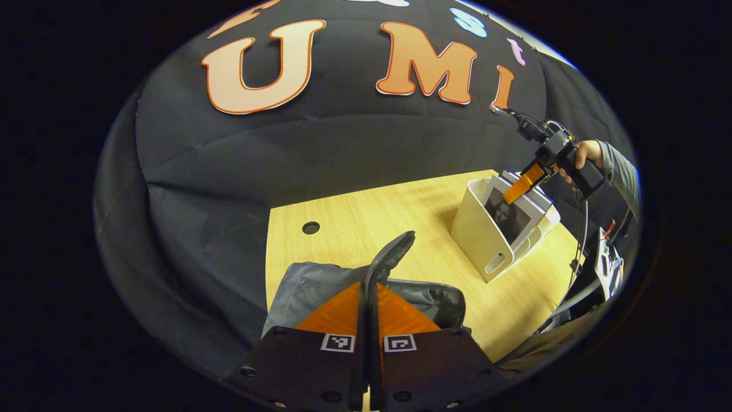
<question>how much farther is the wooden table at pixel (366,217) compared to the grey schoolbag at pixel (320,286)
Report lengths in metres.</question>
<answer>0.232 m</answer>
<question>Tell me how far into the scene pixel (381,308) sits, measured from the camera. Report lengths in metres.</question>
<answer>0.100 m</answer>
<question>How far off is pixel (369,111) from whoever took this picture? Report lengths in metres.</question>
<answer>0.457 m</answer>
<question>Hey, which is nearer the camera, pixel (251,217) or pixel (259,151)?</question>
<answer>Pixel (259,151)</answer>
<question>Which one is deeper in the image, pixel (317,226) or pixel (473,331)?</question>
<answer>Pixel (317,226)</answer>
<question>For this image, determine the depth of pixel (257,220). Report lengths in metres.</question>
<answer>0.618 m</answer>
